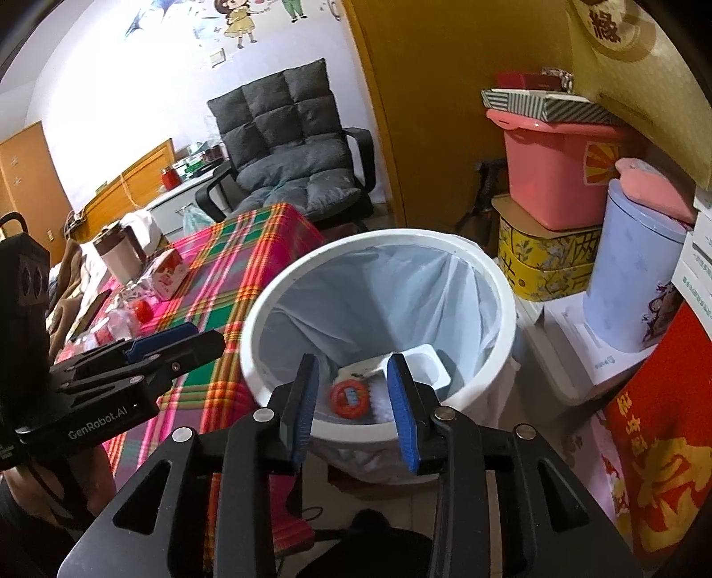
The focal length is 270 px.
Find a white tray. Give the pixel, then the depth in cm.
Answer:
(430,363), 28.2 cm

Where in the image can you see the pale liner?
[392, 294]

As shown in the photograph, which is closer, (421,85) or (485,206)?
(421,85)

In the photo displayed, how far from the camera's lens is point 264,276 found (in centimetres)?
32.6

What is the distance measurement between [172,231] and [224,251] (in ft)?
2.70

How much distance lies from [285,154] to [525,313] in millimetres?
834

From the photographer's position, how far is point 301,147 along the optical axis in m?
0.81

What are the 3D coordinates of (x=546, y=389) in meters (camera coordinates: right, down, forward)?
(0.362, 0.173, 0.384)

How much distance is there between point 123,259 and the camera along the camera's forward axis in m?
0.45

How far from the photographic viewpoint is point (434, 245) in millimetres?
282

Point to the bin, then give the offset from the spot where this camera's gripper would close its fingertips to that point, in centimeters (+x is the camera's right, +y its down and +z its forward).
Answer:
(499,285), offset (12.2, -4.4, 7.2)

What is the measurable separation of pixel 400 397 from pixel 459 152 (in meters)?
0.56

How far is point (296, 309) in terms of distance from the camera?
0.30m

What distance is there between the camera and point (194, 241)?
0.50 m

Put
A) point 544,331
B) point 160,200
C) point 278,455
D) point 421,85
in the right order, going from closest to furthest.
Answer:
point 278,455 < point 421,85 < point 544,331 < point 160,200

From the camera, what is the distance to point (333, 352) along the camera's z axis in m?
0.35

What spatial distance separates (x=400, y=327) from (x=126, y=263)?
0.58 metres

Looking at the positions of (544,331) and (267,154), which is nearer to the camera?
(544,331)

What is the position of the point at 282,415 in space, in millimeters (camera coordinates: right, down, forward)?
(-21, 38, 78)

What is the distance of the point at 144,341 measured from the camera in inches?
5.87
